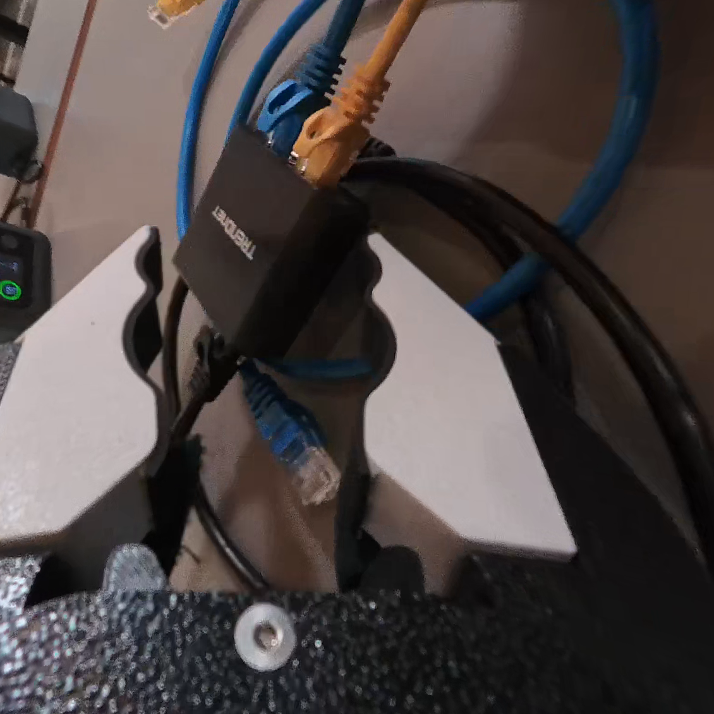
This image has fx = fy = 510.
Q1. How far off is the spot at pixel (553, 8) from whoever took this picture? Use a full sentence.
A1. The picture puts the spot at pixel (553, 8) at a depth of 12.7 cm.

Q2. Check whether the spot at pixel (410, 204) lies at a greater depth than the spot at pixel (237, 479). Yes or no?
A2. No

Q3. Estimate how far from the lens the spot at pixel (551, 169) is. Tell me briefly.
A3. The spot at pixel (551, 169) sits 12.6 cm from the camera.

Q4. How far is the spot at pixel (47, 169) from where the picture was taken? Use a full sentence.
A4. Relative to the camera, the spot at pixel (47, 169) sits at a depth of 33.2 cm.

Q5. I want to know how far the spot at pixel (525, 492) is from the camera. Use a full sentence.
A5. From where the picture was taken, the spot at pixel (525, 492) is about 7.6 cm away.

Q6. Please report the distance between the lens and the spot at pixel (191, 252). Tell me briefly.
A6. The spot at pixel (191, 252) sits 15.2 cm from the camera.

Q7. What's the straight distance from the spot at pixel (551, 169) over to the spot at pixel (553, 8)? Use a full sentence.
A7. A straight line from the spot at pixel (551, 169) to the spot at pixel (553, 8) would be 4.3 cm long.

